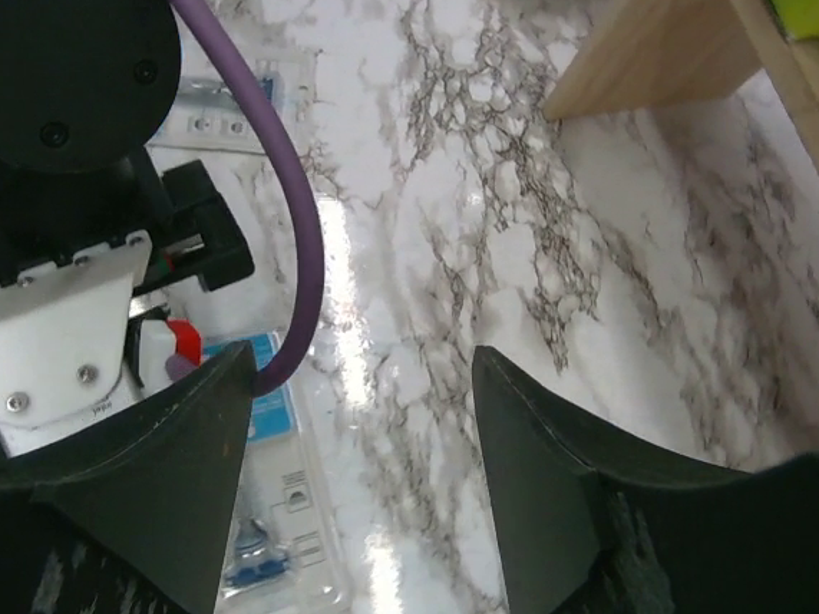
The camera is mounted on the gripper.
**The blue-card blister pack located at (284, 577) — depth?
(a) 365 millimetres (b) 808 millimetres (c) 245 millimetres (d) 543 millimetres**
a

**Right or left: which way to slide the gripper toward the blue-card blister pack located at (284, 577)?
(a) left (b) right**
a

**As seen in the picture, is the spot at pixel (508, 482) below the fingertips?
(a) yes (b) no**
a

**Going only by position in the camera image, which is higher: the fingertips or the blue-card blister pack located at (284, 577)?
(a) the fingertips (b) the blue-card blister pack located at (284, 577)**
a

